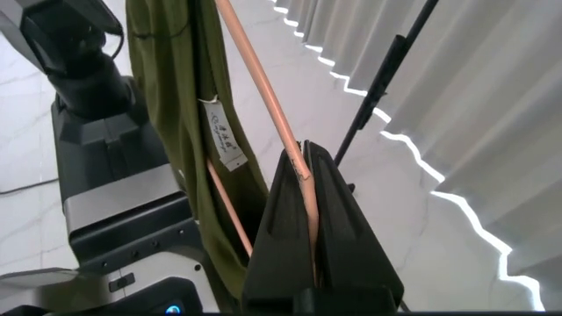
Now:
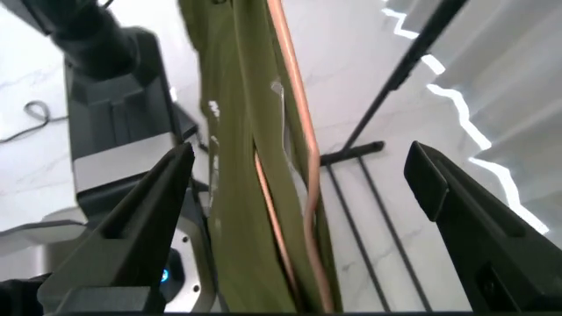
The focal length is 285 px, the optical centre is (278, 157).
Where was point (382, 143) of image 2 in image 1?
[353, 185]
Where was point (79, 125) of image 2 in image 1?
[71, 165]
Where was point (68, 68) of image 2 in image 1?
[59, 112]
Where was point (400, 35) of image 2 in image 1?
[350, 92]
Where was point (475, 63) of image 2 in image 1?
[416, 110]
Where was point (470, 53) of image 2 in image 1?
[411, 102]
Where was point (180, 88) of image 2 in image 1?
hidden
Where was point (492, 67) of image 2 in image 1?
[430, 111]
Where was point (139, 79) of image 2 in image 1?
[133, 118]
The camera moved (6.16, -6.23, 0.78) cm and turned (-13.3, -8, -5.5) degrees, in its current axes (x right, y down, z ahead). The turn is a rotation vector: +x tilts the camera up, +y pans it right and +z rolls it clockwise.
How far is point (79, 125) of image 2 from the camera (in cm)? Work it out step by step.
In image 1: (71, 165)
Lens distortion: small
Corrected for the turn = (71, 165) rotated by (13.3, 8, 5.5) degrees = (125, 83)
Shift in x = 125 - 79 = 46 px
Pixels from centre = 125 - 278 = -153 px
Depth = (focal length × move right - pixels from centre × move ahead) / shift = (285 × 6.16 - (-153) × 0.78) / 46 = (1755.6 - (-119.34)) / 46 = 1874.94 / 46 = 40.8 cm
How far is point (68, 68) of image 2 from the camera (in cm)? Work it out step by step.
In image 1: (59, 112)
Lens distortion: small
Corrected for the turn = (59, 112) rotated by (13.3, 8, 5.5) degrees = (112, 29)
Shift in x = 112 - 68 = 44 px
Pixels from centre = 112 - 278 = -166 px
Depth = (focal length × move right - pixels from centre × move ahead) / shift = (285 × 6.16 - (-166) × 0.78) / 44 = (1755.6 - (-129.48)) / 44 = 1885.08 / 44 = 42.8 cm
